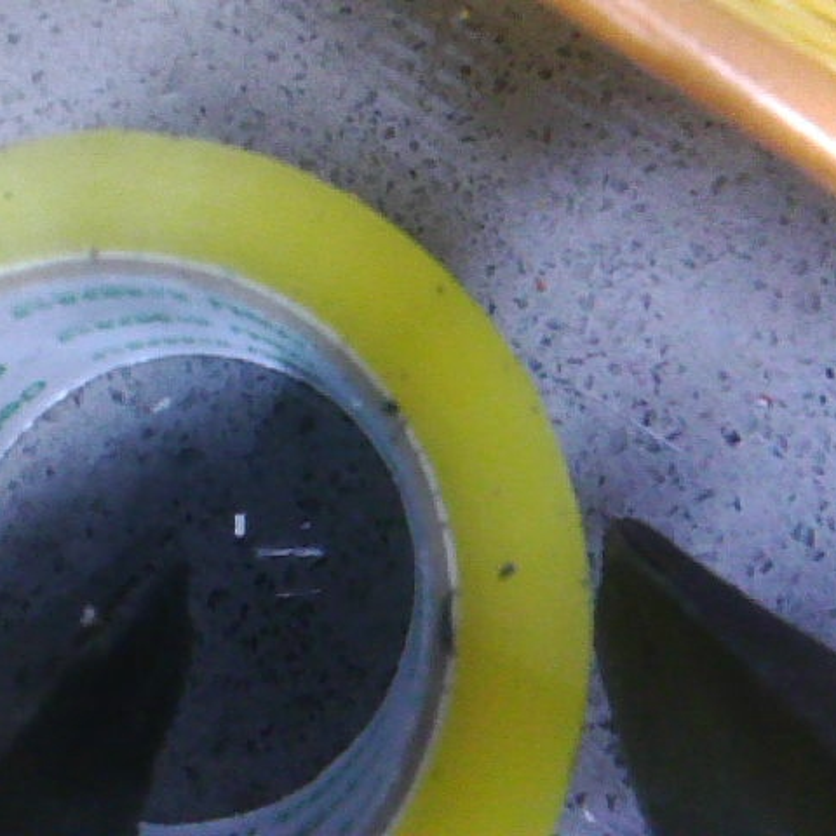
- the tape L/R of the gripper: Left
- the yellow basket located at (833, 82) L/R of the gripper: Right
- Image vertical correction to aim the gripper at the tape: Up
